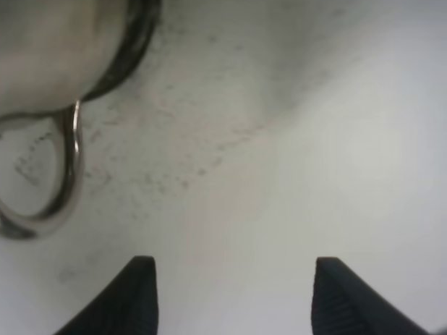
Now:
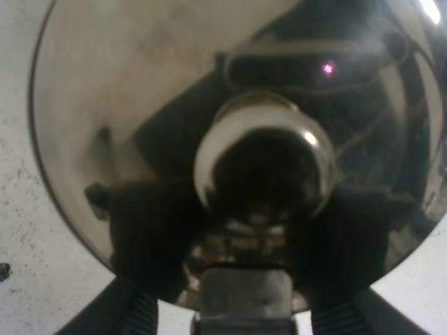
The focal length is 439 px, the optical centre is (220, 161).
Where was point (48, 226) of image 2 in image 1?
out of view
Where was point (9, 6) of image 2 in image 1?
out of view
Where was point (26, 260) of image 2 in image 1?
out of view
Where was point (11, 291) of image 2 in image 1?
out of view
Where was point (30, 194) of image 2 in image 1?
out of view
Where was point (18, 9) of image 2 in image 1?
out of view
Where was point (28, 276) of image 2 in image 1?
out of view
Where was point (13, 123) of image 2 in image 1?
out of view
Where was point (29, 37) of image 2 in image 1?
out of view
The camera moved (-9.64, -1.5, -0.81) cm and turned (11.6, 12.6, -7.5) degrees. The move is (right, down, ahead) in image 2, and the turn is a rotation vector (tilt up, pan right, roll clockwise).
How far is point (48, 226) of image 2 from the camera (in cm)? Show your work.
In image 1: out of view, so can't triangulate
Estimated depth: about 17.9 cm
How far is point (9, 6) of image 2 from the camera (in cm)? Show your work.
In image 1: out of view, so can't triangulate
Estimated depth: about 15.5 cm
